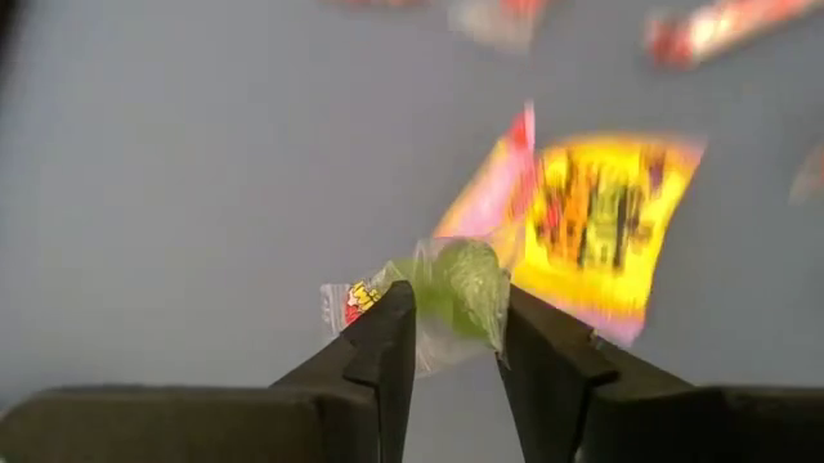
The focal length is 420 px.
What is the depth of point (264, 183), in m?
0.192
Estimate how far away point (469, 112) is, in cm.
17.6
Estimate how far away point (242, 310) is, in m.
0.184
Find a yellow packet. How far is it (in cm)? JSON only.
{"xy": [613, 179], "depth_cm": 14.5}
